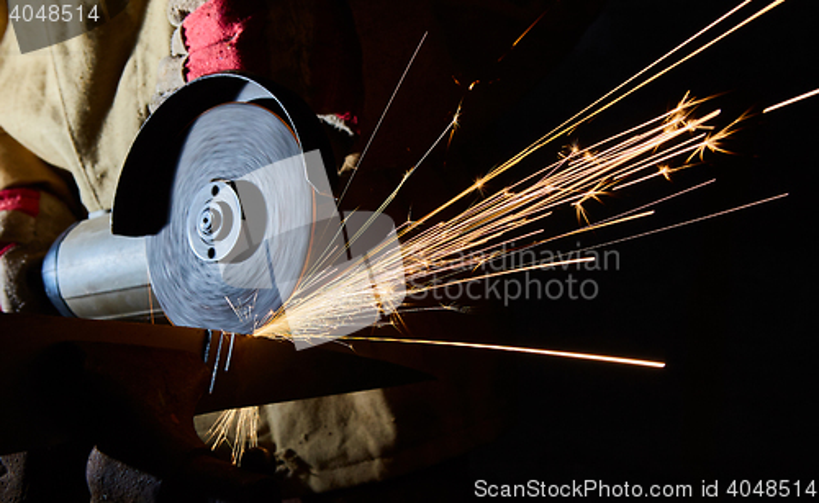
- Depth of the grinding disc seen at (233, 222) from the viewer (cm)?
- Approx. 48.2 cm.
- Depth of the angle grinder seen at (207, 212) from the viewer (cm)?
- Approx. 49.9 cm.
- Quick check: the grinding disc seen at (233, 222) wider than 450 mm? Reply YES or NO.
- NO.
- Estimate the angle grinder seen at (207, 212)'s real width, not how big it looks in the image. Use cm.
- Approx. 21.2 cm.
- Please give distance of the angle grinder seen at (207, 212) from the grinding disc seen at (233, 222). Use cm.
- Approx. 3.5 cm.
